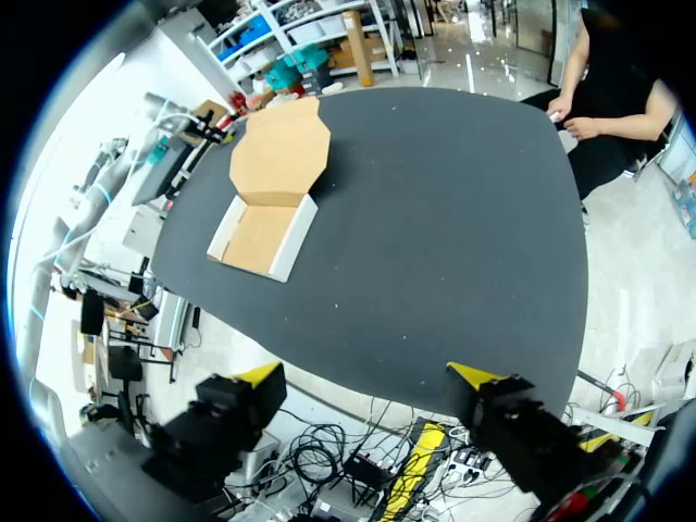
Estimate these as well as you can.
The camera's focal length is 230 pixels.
pixel (213, 213) distance from lens (millimeters) ... 488
the box located at (266, 227) z-depth (millimeters) ... 398
farther from viewpoint pixel (171, 323) vs pixel (410, 88) ... pixel (171, 323)
viewer distance to pixel (209, 200) (millimeters) ... 522
